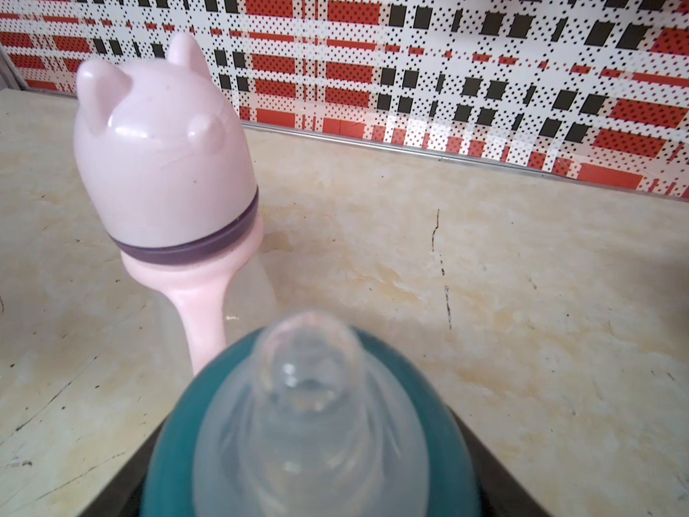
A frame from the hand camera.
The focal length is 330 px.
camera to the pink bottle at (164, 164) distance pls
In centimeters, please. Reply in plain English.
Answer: The pink bottle at (164, 164) sits 10.8 cm from the camera.
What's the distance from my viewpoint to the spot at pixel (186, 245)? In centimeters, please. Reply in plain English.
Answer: In this image, the depth of the spot at pixel (186, 245) is roughly 12.4 cm.
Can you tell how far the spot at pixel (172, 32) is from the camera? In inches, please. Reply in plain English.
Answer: The spot at pixel (172, 32) appears at a camera distance of 18.1 in.
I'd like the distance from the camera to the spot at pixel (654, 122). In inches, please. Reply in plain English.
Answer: The distance from the camera to the spot at pixel (654, 122) is 16.8 in.
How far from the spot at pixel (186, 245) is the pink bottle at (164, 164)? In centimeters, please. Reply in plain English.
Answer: Straight-line distance, the pink bottle at (164, 164) to the spot at pixel (186, 245): 3.1 cm.
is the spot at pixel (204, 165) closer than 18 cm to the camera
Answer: yep
